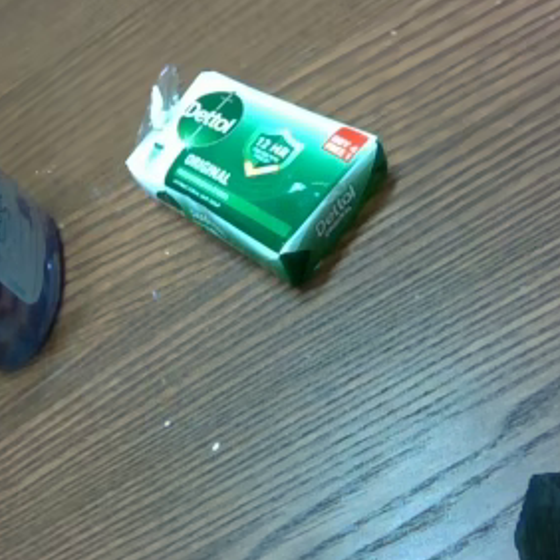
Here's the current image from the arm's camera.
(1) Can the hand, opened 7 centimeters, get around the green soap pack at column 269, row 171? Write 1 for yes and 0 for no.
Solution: 1
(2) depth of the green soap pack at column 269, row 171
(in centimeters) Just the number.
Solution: 22.1
